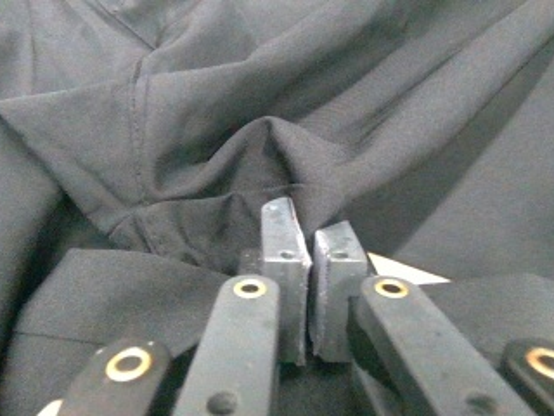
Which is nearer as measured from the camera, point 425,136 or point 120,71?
point 425,136

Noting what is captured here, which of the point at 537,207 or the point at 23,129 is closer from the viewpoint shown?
the point at 23,129

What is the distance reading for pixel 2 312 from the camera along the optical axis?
0.09 m

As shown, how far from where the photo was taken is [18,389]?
3.23 inches

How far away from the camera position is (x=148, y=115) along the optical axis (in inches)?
4.31

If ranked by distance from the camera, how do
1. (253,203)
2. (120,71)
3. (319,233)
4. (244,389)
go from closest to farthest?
(244,389) → (319,233) → (253,203) → (120,71)

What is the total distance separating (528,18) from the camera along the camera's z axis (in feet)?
0.48

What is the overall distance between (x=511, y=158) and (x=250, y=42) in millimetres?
115

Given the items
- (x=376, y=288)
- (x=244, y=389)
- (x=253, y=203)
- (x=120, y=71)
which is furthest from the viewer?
(x=120, y=71)

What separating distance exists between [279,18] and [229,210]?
10.7 cm

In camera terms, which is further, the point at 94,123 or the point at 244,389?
the point at 94,123

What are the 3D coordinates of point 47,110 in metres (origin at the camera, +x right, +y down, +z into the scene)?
(-0.061, -0.026, 0.097)

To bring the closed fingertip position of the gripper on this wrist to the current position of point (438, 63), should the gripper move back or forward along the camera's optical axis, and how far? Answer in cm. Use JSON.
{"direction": "forward", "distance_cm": 2.6}

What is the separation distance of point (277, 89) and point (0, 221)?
9.1 cm

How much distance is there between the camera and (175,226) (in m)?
0.11

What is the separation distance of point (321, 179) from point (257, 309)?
5.1 centimetres

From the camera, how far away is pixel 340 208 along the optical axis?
0.335ft

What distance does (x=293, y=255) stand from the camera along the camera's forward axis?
0.265ft

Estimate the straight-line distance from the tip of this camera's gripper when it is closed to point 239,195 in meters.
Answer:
0.02

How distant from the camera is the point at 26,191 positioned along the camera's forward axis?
3.73 inches

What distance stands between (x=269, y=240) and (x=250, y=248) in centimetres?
2.4

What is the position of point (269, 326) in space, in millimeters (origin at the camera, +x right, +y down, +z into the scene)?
(-1, 19, 62)

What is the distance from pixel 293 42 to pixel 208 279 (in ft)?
0.28

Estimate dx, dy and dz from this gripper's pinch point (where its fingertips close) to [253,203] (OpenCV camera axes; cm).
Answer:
(-1.2, -0.9, 0.2)

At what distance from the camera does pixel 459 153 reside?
14.0cm

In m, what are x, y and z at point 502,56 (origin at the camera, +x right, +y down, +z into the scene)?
(0.079, -0.053, 0.134)

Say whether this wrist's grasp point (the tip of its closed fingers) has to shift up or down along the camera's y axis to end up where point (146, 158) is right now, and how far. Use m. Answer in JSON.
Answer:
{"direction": "up", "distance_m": 0.022}
